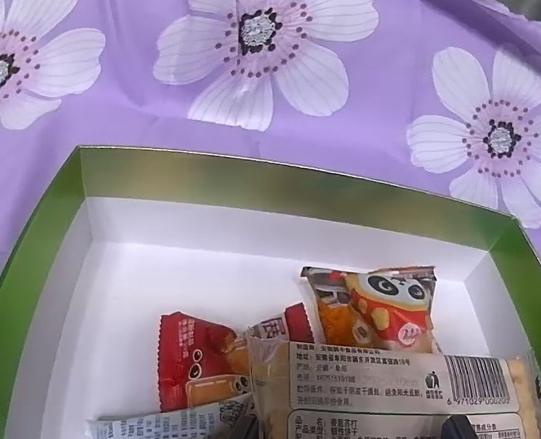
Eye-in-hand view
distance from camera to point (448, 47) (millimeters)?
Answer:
380 mm
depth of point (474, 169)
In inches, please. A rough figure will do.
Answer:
16 in
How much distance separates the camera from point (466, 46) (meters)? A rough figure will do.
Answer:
0.38 m
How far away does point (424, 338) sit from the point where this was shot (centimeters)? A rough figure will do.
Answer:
16 cm
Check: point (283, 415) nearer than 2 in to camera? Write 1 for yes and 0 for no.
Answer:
0
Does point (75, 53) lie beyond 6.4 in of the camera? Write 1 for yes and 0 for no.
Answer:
1
